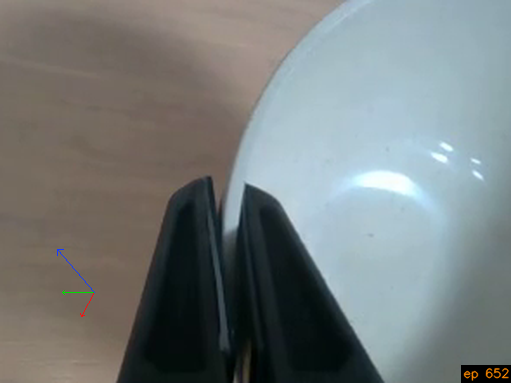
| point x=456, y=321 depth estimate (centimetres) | 19.2 |
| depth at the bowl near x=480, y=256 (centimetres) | 19.5 |
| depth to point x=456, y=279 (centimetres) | 19.4 |
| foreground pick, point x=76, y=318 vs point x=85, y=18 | point x=76, y=318 |
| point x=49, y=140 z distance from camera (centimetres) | 22.1 |
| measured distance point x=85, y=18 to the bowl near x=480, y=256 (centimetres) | 18.9 |
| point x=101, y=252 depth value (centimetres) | 21.0 |
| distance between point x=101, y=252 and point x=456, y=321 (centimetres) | 12.7 |
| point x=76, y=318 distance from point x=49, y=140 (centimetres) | 7.3 |
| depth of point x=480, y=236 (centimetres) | 19.5 |
